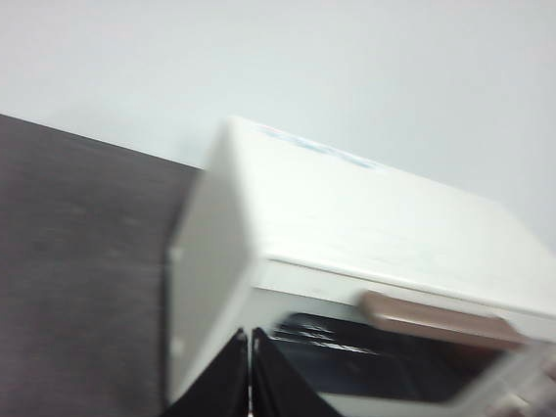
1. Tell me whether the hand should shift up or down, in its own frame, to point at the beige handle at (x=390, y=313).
down
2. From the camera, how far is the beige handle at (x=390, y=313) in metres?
0.280
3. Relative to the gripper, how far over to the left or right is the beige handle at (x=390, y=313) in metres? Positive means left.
-0.087
